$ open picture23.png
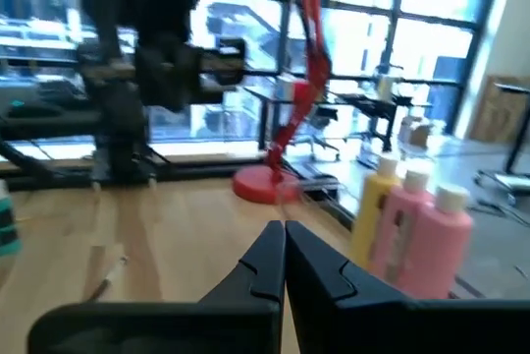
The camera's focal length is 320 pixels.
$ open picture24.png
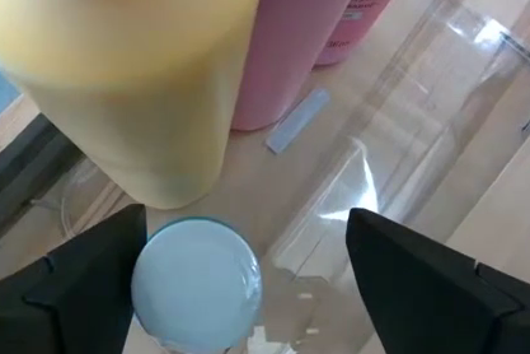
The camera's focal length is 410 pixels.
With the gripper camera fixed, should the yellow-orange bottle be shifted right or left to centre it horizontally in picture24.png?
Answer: Right.
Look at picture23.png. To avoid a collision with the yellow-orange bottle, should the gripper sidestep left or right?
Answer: Left.
